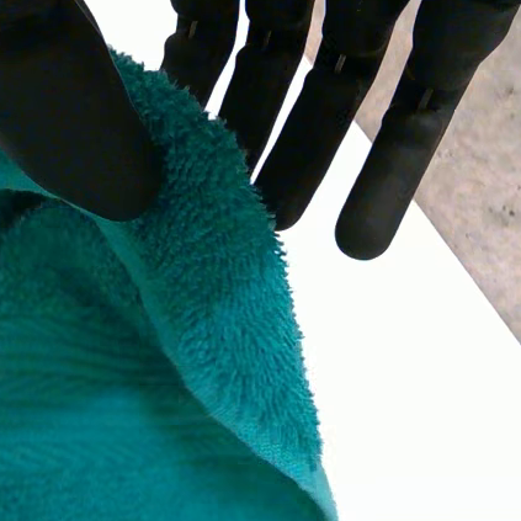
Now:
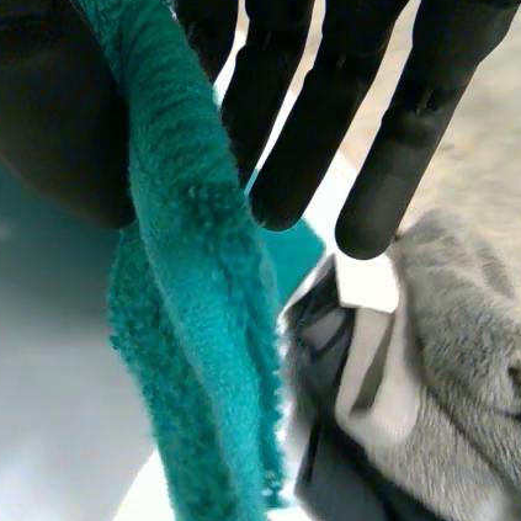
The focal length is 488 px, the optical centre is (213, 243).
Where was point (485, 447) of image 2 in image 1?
out of view
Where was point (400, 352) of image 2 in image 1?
out of view
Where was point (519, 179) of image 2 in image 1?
out of view
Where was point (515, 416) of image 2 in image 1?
out of view
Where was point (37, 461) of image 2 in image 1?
out of view
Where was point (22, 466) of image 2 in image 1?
out of view
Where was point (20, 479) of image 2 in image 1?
out of view
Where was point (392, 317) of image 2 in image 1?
out of view
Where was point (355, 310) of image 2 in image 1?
out of view
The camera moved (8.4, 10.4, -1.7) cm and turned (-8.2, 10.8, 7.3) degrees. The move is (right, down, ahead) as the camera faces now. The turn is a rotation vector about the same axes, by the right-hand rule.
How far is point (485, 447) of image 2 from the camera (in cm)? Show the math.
In image 1: out of view, so can't triangulate
Estimated depth ≈ 19.8 cm
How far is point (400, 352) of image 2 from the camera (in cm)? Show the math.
In image 1: out of view, so can't triangulate
Estimated depth ≈ 22.4 cm
